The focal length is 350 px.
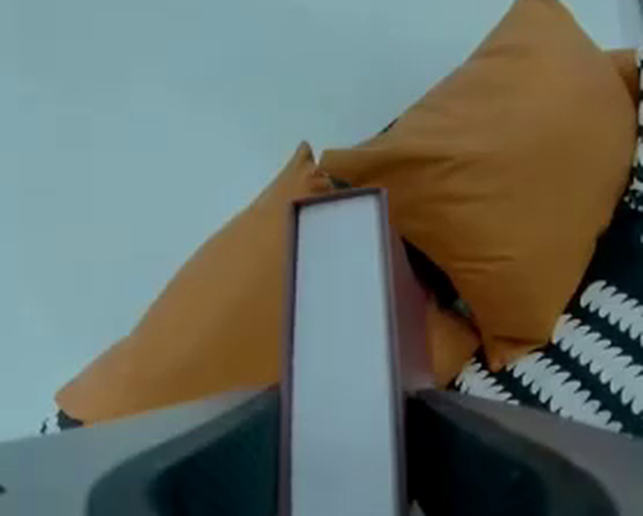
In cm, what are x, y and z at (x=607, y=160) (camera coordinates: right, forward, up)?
(35.3, 33.9, 11.3)

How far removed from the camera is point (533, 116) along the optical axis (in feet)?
1.017

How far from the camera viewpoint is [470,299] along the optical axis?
1.188 feet

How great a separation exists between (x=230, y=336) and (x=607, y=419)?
40.9 cm

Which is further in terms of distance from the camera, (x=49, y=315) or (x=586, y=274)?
(x=49, y=315)

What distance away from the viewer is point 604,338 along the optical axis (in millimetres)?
316

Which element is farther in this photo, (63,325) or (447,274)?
(63,325)

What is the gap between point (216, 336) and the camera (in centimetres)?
39.6

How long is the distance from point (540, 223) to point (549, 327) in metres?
0.123

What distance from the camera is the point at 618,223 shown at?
0.383 m

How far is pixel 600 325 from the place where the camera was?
328 mm

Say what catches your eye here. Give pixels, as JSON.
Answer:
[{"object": "book", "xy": [345, 327]}]

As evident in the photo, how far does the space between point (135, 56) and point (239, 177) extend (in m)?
0.243

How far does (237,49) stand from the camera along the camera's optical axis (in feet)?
1.523

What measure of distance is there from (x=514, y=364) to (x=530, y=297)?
0.093 m

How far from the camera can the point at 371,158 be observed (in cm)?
35.1

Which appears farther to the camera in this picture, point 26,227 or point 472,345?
point 26,227

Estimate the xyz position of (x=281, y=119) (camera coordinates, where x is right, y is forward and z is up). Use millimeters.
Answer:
(-66, 520, 217)
